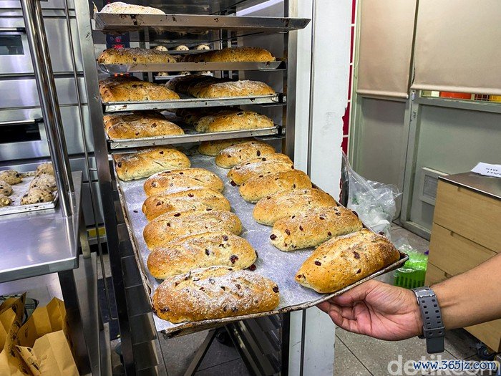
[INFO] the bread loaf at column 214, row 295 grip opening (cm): 7.3
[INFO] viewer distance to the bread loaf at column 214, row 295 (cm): 73.6
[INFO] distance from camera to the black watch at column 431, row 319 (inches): 34.2
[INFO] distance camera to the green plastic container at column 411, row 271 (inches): 72.6
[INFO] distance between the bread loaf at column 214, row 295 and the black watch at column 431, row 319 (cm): 38.4
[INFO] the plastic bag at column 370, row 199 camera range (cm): 201.1
